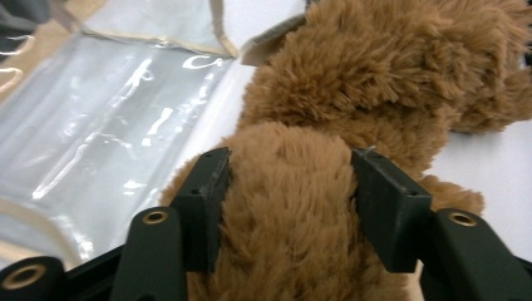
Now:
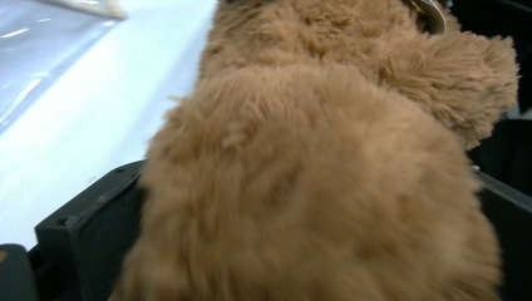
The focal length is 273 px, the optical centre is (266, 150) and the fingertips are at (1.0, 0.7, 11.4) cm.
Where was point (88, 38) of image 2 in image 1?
[211, 80]
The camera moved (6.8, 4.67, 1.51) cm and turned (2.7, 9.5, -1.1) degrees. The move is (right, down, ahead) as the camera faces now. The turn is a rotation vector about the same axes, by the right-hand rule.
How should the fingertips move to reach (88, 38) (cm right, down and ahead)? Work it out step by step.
Match in image 1: (211, 80)
Lens distortion: small
Corrected for the turn = (211, 80) rotated by (-2.7, -9.5, 1.1) degrees = (164, 89)
Parallax in x = 164 − 88 = 76 px
Pixels from centre = 164 − 266 = -102 px
Depth = (focal length × move right − pixels from centre × move ahead) / parallax = (273 × 6.8 − (-102) × 1.51) / 76 = (1856.4 − (-154.02)) / 76 = 2010.42 / 76 = 26.5 cm
Right of the camera ≈ -17.5 cm
Down from the camera ≈ -11.0 cm
Offset = (right, down, depth) − fingertips = (-17.5, -11.0, 26.5) − (1.0, 0.7, 11.4) = (-18.5, -11.7, 15.1) cm
Between the fingers? no
